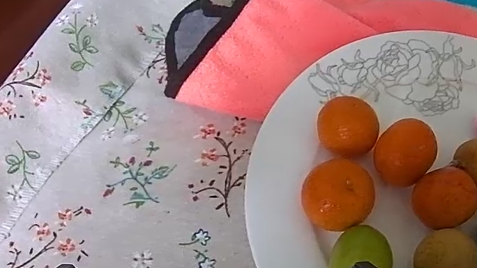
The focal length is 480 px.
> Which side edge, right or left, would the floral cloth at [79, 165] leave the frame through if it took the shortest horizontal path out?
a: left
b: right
a
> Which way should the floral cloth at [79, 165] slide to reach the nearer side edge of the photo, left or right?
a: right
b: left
b
